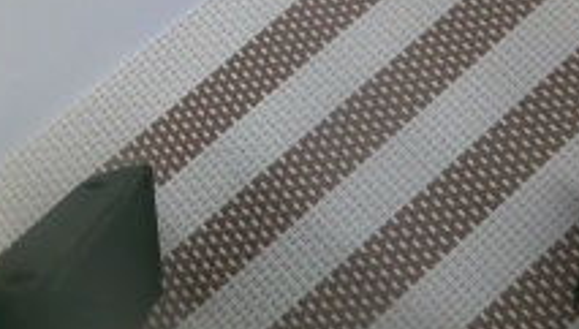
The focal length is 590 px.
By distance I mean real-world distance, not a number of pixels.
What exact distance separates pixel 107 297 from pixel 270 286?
4.1 cm

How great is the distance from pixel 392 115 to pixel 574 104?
0.034 meters

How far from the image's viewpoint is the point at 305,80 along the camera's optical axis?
0.117 meters

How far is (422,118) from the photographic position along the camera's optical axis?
111 mm

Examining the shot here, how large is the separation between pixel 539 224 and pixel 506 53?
33 mm

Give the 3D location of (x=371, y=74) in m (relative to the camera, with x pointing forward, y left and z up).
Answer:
(0.115, -0.016, 0.018)

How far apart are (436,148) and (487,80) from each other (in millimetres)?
17

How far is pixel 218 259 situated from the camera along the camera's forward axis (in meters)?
0.111

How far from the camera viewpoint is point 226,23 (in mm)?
122

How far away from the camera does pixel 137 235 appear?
0.266ft

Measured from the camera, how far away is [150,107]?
0.394 feet

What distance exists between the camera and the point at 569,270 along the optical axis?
101 mm

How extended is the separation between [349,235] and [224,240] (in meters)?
0.023

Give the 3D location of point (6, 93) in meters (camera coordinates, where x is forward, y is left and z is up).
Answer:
(0.126, 0.059, 0.015)

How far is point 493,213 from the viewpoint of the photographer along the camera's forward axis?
0.105m

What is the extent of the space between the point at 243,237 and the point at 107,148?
0.033 meters

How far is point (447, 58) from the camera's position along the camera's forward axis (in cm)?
11.3

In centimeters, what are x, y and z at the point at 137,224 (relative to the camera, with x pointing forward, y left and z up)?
(8.1, 2.0, -0.8)
